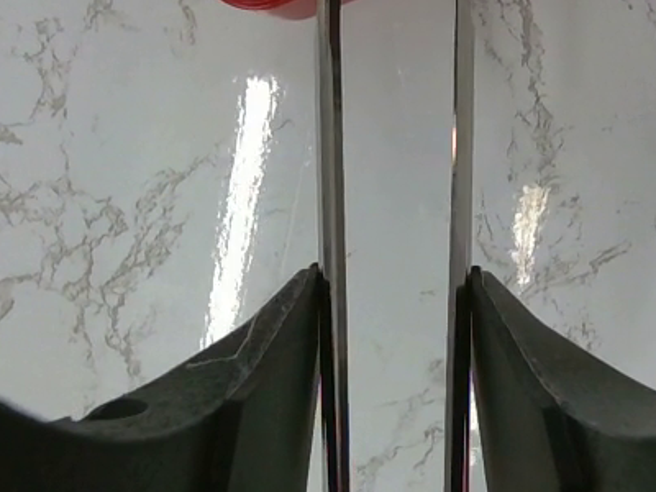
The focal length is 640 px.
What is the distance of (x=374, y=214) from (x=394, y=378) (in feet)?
0.25

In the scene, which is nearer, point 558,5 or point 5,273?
point 558,5

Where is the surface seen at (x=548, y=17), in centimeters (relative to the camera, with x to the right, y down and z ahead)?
(8.7, -9.0, 23.9)

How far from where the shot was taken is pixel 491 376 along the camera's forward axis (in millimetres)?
109

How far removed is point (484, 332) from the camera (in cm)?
11.5

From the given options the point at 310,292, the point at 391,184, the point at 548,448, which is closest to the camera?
the point at 548,448

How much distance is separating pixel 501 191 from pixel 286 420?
0.18 metres

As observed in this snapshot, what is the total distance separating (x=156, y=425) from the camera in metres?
0.07

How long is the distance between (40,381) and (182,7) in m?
0.19

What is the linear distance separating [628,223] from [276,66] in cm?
16.1

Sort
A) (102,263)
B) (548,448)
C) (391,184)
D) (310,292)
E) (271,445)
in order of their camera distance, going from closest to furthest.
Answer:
(548,448)
(271,445)
(310,292)
(391,184)
(102,263)

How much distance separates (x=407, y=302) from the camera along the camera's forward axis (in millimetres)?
283

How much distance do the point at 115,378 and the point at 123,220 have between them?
0.256ft

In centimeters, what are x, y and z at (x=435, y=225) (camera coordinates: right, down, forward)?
(4.6, -0.9, 27.1)

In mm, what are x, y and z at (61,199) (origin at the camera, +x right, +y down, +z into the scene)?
(-120, -22, 303)

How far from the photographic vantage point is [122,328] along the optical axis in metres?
0.32

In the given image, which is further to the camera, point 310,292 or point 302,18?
point 302,18

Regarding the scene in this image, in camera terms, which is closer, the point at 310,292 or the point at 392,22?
the point at 310,292

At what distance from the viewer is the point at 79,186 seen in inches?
11.81

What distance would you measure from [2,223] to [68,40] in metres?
0.09

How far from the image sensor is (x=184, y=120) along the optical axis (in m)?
0.28

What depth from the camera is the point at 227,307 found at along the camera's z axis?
0.30 meters

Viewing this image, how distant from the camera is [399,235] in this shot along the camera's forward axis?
0.28 metres
